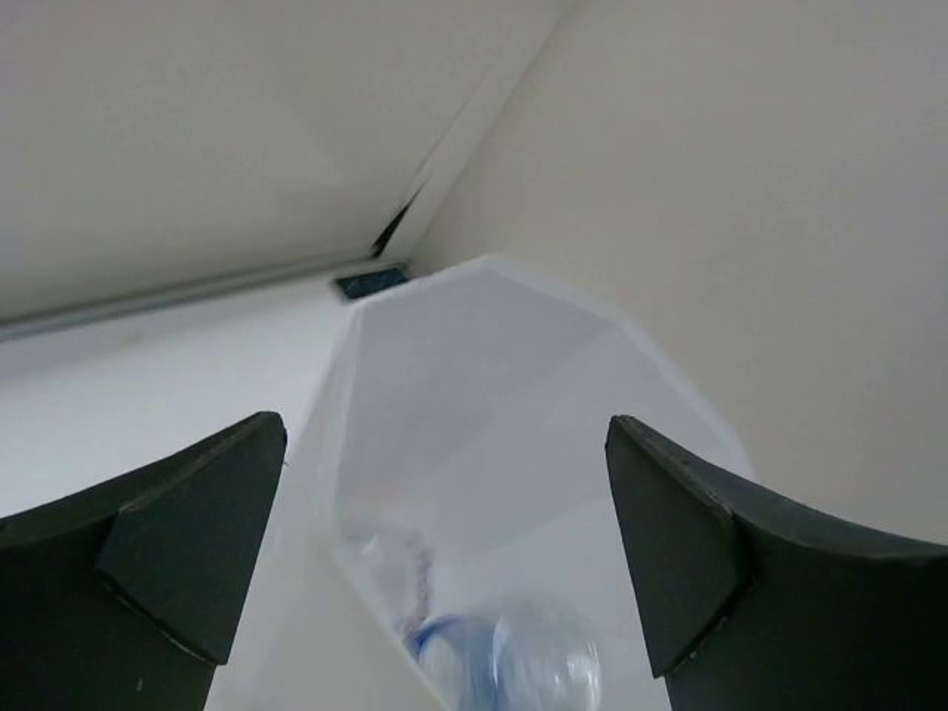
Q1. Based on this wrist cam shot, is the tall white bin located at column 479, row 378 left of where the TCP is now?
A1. no

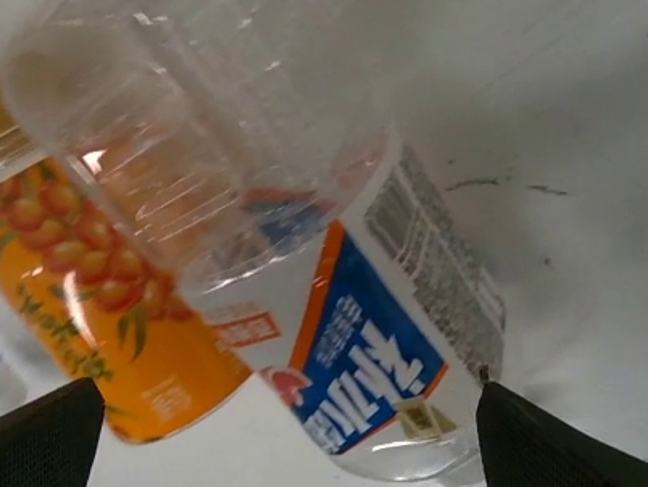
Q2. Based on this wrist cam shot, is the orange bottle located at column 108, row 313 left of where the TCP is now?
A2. yes

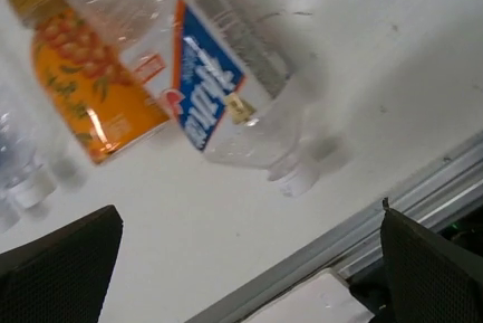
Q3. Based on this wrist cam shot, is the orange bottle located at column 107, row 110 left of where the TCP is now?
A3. yes

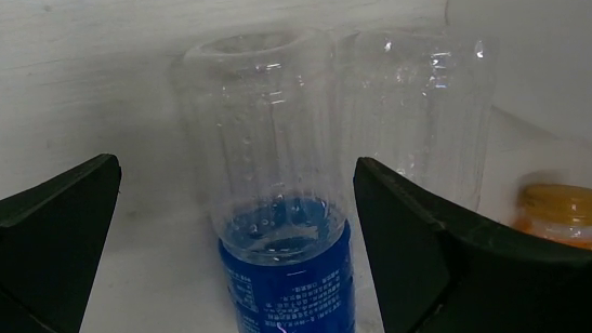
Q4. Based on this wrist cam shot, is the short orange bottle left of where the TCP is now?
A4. no

